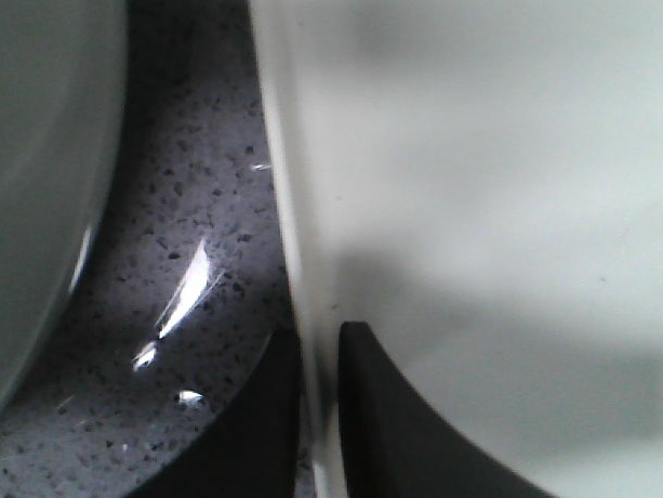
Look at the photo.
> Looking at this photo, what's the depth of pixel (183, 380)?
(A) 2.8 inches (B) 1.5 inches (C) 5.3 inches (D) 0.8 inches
C
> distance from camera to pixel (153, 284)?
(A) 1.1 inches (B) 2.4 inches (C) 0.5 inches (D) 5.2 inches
D
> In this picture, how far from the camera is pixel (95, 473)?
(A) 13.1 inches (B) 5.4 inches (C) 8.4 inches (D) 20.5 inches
B
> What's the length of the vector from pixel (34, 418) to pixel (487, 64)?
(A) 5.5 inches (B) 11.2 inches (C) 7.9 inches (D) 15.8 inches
A
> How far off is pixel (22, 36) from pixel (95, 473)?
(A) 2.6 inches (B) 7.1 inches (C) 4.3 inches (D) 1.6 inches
C
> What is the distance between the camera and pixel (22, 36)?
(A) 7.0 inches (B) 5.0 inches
B
